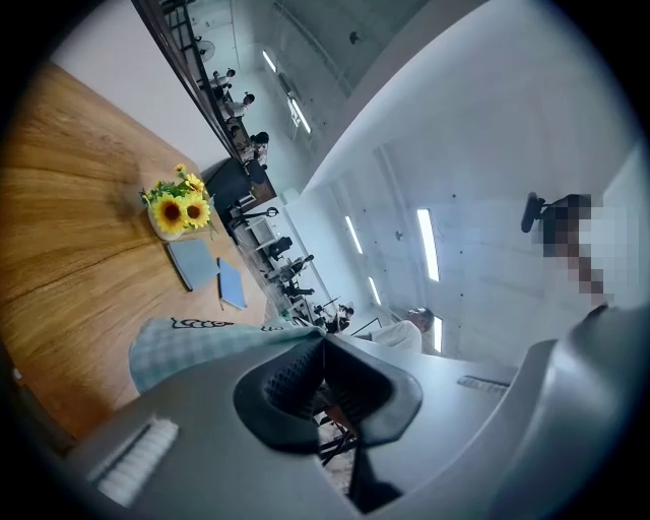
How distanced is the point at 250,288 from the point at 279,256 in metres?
4.45

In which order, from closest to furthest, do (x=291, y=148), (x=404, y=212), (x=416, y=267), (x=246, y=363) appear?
(x=246, y=363) → (x=404, y=212) → (x=416, y=267) → (x=291, y=148)

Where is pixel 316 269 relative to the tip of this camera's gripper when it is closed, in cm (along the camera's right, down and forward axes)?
(-32.9, 35.6, 529.4)

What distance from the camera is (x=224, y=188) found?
1.06 meters

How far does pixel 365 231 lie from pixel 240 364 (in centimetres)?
477.9

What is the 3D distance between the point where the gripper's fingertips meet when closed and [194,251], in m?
0.56

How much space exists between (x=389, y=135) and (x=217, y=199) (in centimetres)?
268.1

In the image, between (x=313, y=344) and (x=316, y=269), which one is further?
(x=316, y=269)

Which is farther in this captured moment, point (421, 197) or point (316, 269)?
point (316, 269)

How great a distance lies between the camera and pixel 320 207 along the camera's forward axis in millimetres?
5127

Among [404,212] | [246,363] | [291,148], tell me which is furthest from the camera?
[291,148]

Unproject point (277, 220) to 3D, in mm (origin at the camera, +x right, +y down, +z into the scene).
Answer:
(-1579, -1240, 4885)

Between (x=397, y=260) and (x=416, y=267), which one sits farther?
(x=397, y=260)

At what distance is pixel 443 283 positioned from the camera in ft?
9.17

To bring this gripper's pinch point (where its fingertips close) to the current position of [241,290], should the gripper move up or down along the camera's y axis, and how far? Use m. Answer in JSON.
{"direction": "down", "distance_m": 0.101}

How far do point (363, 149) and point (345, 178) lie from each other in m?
1.65

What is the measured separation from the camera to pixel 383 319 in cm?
545.3

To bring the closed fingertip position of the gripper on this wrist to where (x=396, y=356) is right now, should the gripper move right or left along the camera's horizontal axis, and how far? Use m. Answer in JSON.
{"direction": "right", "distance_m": 0.029}

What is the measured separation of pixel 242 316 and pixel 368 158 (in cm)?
372.4

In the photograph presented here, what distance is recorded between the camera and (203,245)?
501mm

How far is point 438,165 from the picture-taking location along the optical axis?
1.83 metres

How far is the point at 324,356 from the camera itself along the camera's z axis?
0.10m

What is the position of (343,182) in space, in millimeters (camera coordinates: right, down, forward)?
(548, -2265, 4275)

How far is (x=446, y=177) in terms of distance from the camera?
71.90 inches

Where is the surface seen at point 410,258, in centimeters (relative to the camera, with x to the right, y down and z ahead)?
(203.7, 0.8, 338.1)

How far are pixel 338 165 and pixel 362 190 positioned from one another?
3.456ft

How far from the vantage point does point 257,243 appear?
4.81m
